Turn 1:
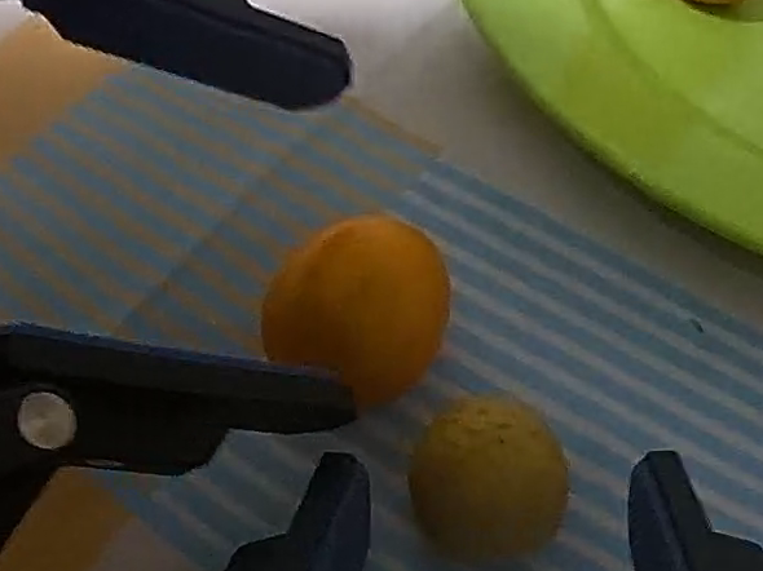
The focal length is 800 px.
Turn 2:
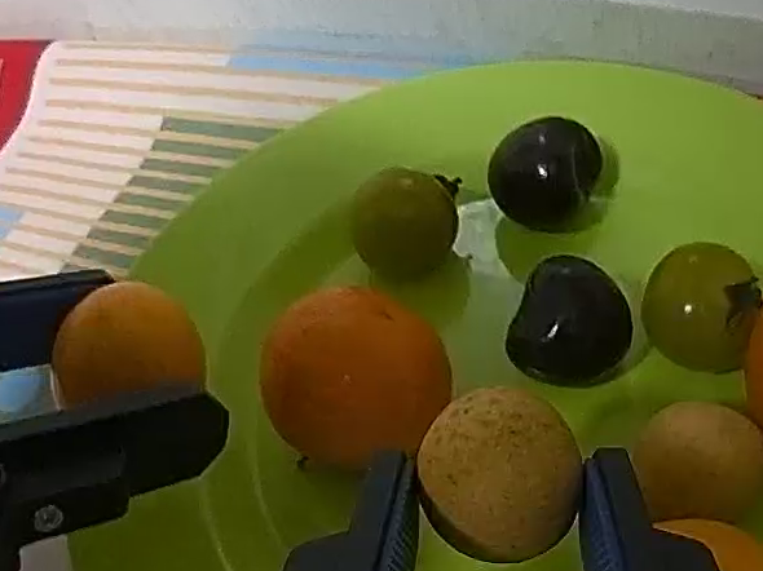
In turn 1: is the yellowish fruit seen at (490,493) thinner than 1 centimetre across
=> Nope
